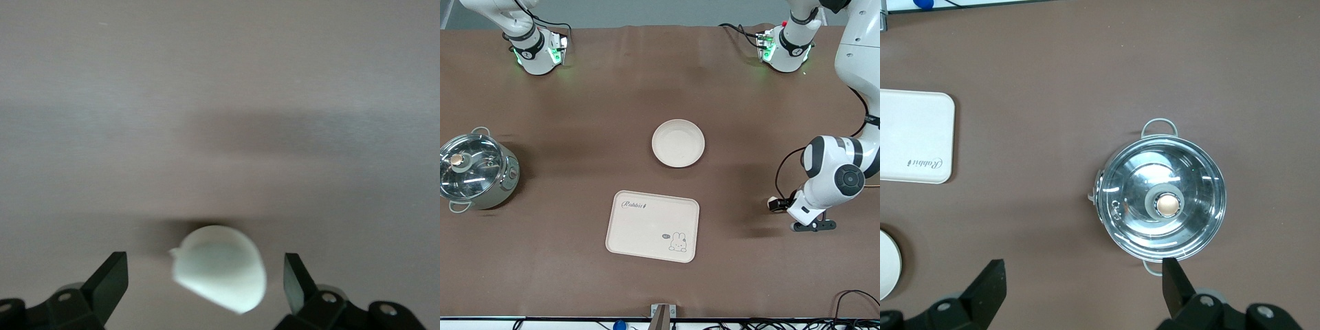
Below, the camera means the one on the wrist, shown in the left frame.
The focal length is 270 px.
how much do we shift the wrist sideways to center the fingers on the bun located at (221, 268)
Right 1.0 centimeters

